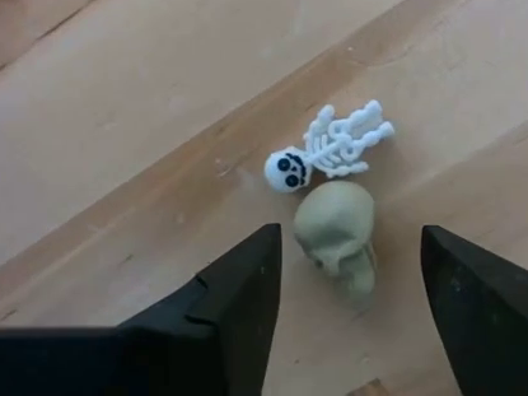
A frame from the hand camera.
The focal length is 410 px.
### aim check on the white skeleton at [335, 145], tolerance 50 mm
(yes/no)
yes

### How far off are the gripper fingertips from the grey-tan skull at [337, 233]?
The fingertips are 1 cm from the grey-tan skull at [337, 233].

